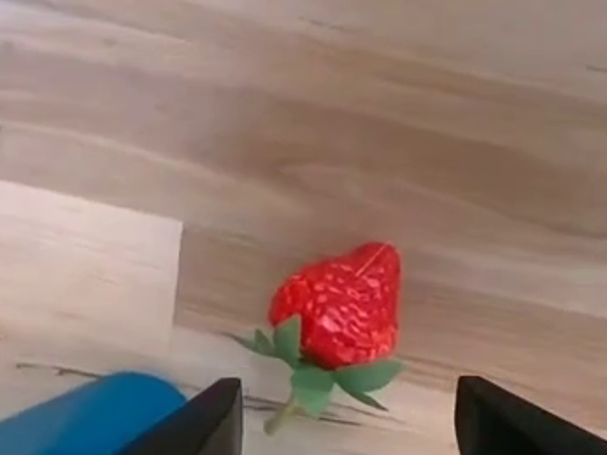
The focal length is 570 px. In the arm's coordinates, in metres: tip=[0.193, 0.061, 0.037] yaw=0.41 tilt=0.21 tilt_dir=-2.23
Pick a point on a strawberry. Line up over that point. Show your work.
Strawberry: pixel (332, 313)
Going straight down, the gripper lands at: (368, 339)
Offset right in the image ≈ -0.009 m
Offset up in the image ≈ 0.005 m
Image right, in the arm's axes = (cos(yaw), sin(yaw)) = (cos(0.41), sin(0.41)) = (0.917, 0.399)
Image up, in the arm's axes = (-sin(yaw), cos(yaw)) = (-0.399, 0.917)
Move = offset right * image right + offset up * image up = -0.009 * (0.917, 0.399) + 0.005 * (-0.399, 0.917) = (-0.010, 0.001) m
New position = tip + move = (0.193, 0.061) + (-0.010, 0.001) = (0.183, 0.062) m
Distance to move = sqrt((-0.010)^2 + 0.001^2) = 0.010 m
Already lined up (within 0.02 m)? 0.010 < 0.02, so yes
